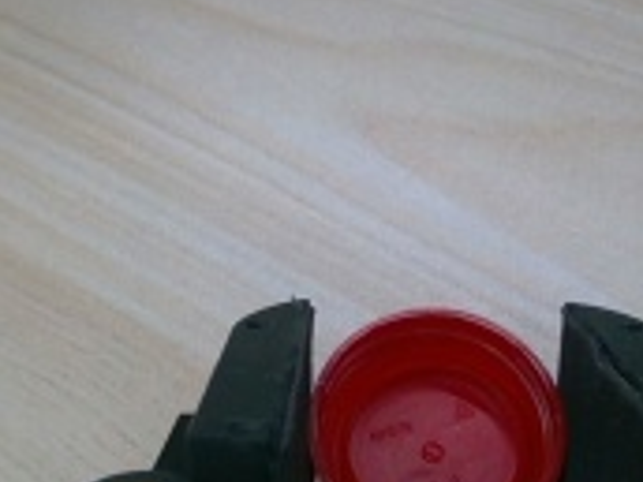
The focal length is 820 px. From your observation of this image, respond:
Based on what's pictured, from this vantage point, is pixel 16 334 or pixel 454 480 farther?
pixel 16 334

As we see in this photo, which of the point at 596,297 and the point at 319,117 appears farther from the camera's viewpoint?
the point at 319,117

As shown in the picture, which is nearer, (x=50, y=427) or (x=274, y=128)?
(x=50, y=427)

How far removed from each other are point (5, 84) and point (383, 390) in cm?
10.7

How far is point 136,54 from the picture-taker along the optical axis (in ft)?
0.540

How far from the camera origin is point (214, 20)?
0.549 feet

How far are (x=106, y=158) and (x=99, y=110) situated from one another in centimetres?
1.2

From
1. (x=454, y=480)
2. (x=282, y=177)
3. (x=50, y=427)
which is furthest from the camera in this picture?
(x=282, y=177)

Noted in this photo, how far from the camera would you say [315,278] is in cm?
13.1

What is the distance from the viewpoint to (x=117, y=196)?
145 mm

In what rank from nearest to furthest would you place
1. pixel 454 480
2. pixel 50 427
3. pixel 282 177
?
pixel 454 480
pixel 50 427
pixel 282 177

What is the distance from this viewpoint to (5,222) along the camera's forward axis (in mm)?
144

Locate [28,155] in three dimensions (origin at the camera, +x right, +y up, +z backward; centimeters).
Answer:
(-5.3, 1.5, -15.3)

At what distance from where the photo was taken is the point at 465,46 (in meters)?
0.155

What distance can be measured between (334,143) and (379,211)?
0.056ft

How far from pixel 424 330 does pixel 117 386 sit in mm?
53

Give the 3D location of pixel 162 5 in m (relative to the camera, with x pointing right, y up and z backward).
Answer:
(-0.032, 0.047, -0.172)

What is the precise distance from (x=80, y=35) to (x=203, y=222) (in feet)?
0.183

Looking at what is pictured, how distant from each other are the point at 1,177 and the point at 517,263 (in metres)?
0.092

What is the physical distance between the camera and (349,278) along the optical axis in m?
0.130

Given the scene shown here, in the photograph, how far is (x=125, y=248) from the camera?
0.138m

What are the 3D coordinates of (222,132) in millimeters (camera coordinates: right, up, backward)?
(-18, 19, -150)

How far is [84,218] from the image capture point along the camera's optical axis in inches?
5.63
